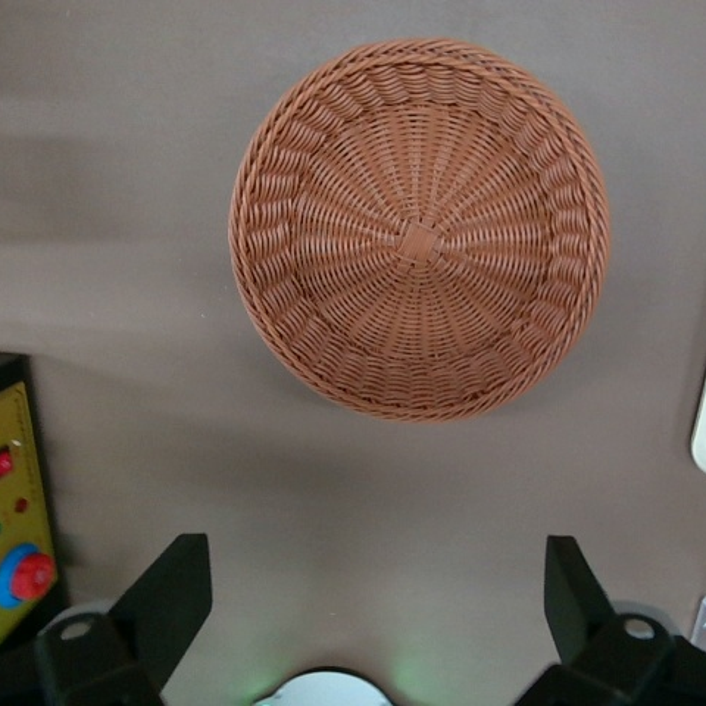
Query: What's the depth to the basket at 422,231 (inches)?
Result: Approx. 18.9 inches.
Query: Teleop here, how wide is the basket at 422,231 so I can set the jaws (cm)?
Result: Approx. 28.8 centimetres.
